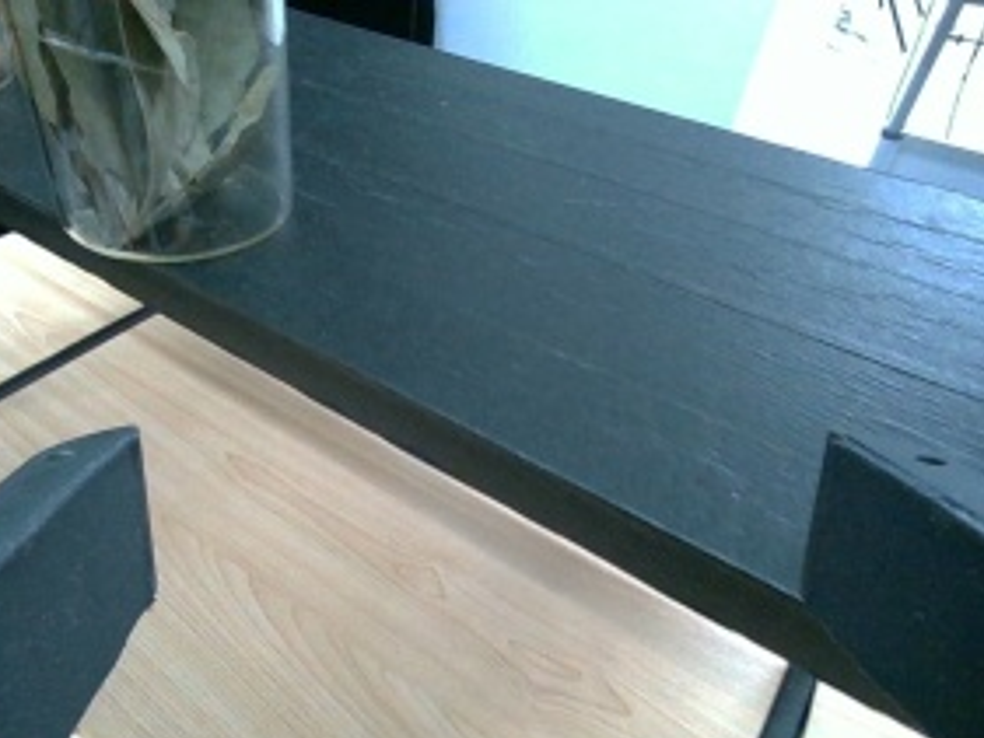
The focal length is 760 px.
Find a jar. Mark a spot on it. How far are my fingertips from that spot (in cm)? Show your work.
Where the fingertips would meet: pixel (468, 463), depth ≈ 11.2 cm
Jar: pixel (155, 75), depth ≈ 17.2 cm
Forward = object depth - fingertip depth = 17.2 - 11.2 = 6.0 cm
Right of the fingertips ≈ -6.6 cm
Down from the fingertips ≈ -8.5 cm
Straight-line distance = sqrt(forward^2 + right^2 + down^2) = sqrt(6.0^2 + (-6.6)^2 + (-8.5)^2) = 12.3 cm
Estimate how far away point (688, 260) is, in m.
0.207
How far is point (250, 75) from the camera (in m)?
0.181
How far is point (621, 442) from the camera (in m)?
0.152
